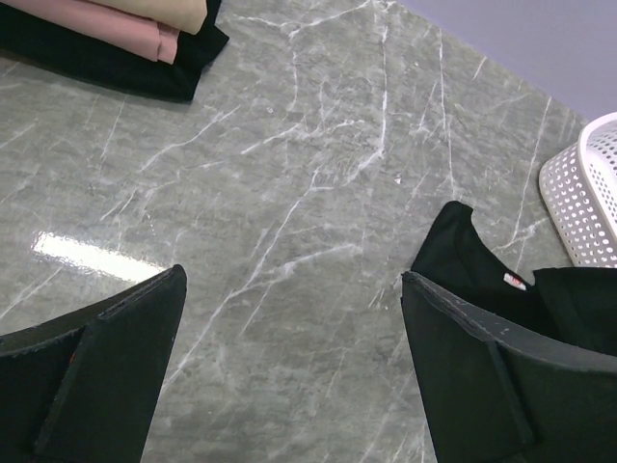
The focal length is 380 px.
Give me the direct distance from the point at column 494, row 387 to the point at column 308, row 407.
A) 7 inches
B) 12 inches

B

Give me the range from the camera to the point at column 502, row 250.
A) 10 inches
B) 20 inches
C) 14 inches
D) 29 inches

B

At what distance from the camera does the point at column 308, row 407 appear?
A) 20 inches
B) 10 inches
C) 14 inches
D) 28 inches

C

